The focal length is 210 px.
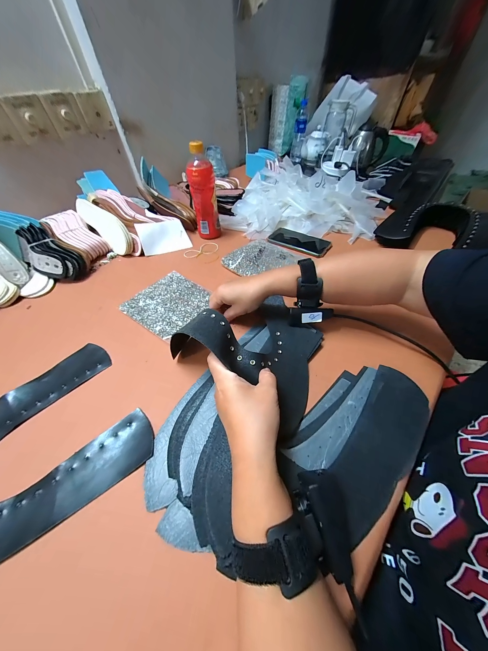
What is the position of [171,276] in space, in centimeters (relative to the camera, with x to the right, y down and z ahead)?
(-16.6, -11.1, 47.8)

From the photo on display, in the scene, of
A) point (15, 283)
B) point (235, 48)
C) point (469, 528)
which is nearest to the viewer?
point (469, 528)

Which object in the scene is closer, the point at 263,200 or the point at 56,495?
the point at 56,495

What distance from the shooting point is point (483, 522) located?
17.2 centimetres

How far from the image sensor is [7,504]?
23.5 centimetres

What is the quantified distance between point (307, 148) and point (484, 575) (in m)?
1.31

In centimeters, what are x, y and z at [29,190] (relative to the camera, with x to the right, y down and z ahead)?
(-58.4, -36.6, 57.0)

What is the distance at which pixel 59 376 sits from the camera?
335 mm

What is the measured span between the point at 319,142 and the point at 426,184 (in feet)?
1.56

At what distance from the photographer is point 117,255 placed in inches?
21.68

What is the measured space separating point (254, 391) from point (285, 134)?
1315mm

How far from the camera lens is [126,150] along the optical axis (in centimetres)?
70.9

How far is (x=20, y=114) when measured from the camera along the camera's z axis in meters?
0.51

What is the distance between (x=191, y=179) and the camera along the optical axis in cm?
48.0

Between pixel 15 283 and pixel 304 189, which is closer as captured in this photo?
pixel 15 283

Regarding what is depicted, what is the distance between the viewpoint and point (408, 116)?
1.09m

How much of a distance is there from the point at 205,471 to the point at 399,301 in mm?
325

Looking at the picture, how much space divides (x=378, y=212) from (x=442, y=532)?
700 mm

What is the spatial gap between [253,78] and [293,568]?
4.289 feet

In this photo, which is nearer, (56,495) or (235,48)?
(56,495)

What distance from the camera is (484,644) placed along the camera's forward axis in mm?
128

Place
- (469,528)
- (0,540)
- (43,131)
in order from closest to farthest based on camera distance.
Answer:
(469,528)
(0,540)
(43,131)

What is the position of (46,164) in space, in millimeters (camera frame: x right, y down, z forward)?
(-537, -438, 571)
